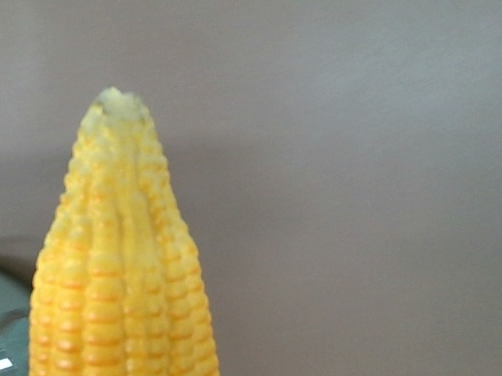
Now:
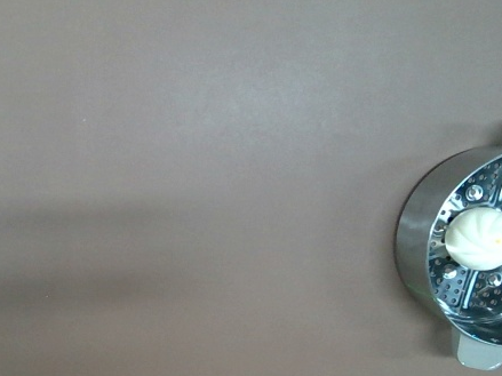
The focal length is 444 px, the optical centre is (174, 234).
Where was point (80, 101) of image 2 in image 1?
[374, 122]
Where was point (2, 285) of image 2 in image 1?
[232, 373]
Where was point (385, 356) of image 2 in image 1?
out of view
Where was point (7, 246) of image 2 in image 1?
[243, 324]
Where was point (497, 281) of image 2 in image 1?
out of view
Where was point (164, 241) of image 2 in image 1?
[482, 326]
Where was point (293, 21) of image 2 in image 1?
out of view
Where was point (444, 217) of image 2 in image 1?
out of view
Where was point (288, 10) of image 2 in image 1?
out of view
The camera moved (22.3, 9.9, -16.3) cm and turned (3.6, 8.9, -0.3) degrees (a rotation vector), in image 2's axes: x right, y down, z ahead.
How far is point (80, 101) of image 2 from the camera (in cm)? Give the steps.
Match in image 1: (374, 122)
Lens distortion: small
Corrected for the turn = (374, 122) rotated by (-3.6, -8.9, 0.3) degrees = (294, 157)
Shift in x = 294 - 80 = 214 px
Pixels from centre = 294 - 174 = 120 px
Depth = (focal length * move right - pixels from centre * move ahead) / shift = (444 * 22.3 - 120 * (-16.3)) / 214 = (9901.2 - (-1956)) / 214 = 11857.2 / 214 = 55.4 cm
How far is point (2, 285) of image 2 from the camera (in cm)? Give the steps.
Match in image 1: (232, 373)
Lens distortion: small
Corrected for the turn = (232, 373) rotated by (-3.6, -8.9, 0.3) degrees = (162, 403)
Shift in x = 162 - 2 = 160 px
Pixels from centre = 162 - 174 = -12 px
Depth = (focal length * move right - pixels from centre * move ahead) / shift = (444 * 22.3 - (-12) * (-16.3)) / 160 = (9901.2 - 195.6) / 160 = 9705.6 / 160 = 60.7 cm
